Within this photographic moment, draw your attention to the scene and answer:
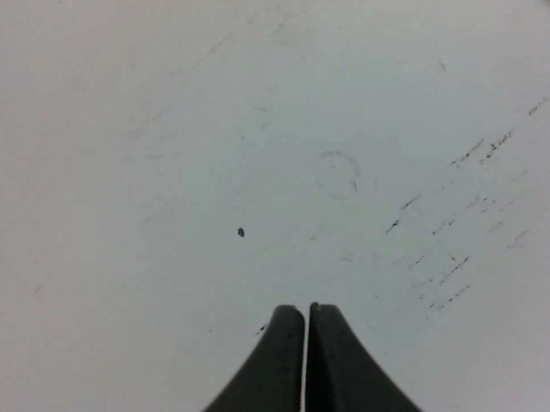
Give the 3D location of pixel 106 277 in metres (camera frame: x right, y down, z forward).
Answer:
(-0.080, 0.034, 0.251)

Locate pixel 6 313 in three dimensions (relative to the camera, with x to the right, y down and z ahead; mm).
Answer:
(-130, 52, 257)

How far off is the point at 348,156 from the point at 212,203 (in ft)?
0.22

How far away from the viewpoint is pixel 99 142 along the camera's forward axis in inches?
9.84

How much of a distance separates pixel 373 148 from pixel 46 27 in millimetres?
165

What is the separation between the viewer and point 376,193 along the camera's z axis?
0.23 meters

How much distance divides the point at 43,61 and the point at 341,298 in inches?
7.08

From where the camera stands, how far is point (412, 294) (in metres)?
0.23

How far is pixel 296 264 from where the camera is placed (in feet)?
0.79

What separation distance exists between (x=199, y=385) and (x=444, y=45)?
194mm

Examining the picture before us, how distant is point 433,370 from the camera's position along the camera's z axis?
23.5cm

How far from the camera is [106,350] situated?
0.25 meters

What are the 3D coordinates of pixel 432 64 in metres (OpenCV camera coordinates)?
(0.070, -0.063, 0.230)

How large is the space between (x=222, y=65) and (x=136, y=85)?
1.66 inches

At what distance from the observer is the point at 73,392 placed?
0.25m

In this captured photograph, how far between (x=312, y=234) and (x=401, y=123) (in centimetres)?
6.5

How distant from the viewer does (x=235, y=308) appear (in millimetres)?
245

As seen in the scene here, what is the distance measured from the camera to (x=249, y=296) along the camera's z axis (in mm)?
244
